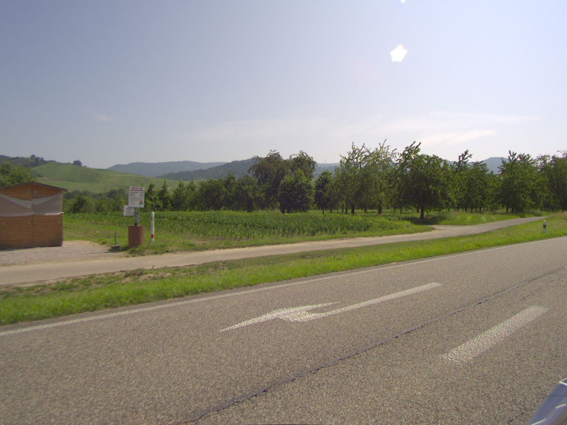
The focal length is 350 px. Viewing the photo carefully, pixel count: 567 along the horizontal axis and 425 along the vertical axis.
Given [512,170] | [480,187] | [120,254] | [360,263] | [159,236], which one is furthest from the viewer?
[480,187]

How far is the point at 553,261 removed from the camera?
991cm

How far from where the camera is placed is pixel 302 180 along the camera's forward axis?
48.5m

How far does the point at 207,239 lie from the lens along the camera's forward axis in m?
16.8

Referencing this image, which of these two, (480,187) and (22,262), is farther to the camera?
(480,187)

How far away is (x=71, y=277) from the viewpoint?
8834 mm

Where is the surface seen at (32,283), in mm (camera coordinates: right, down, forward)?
(-5847, 1591, 8291)

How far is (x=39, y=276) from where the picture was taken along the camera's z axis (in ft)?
29.8

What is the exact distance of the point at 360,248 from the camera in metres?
14.9

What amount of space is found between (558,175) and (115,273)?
7104cm

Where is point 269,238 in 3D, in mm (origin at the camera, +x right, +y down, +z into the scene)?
(-708, 1286, 18206)

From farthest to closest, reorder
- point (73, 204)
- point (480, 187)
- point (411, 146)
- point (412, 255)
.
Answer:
point (480, 187)
point (73, 204)
point (411, 146)
point (412, 255)

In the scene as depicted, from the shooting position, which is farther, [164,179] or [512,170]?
[164,179]

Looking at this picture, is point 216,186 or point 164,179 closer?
point 216,186

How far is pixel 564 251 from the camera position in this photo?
40.8 ft

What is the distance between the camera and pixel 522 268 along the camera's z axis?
8.89m

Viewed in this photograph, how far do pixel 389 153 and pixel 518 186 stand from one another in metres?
17.9

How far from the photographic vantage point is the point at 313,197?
55.6 meters

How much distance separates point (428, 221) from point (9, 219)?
33494 millimetres

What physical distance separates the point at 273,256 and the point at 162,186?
65055mm

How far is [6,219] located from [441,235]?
75.8ft

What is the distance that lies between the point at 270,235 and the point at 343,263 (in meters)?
10.7

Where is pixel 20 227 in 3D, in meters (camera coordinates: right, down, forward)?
(-10.15, 0.54, 13.70)
